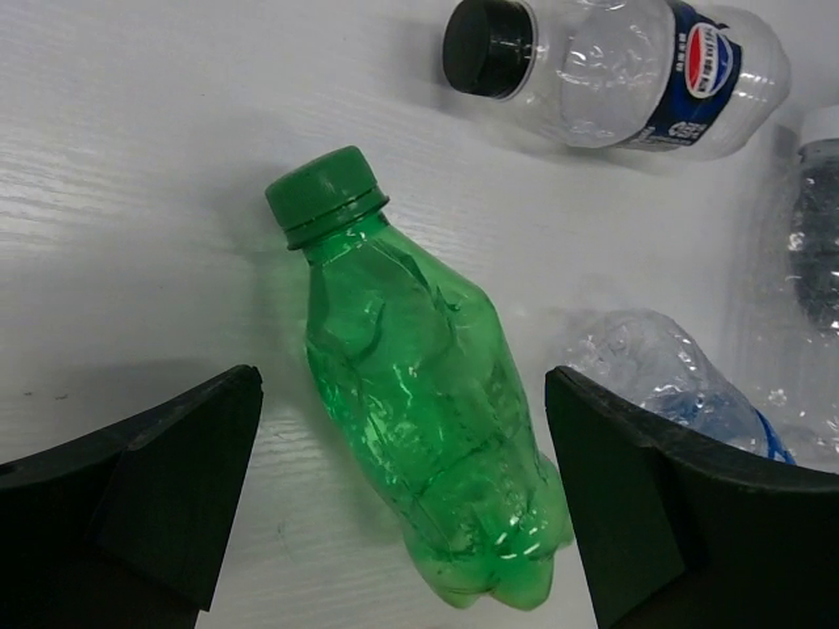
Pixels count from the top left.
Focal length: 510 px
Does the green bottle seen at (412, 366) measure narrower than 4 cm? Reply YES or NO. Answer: NO
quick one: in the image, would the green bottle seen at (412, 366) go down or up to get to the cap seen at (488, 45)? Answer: up
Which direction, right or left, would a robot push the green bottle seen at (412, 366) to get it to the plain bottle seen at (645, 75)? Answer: right
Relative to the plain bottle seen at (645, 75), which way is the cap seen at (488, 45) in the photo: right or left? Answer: left
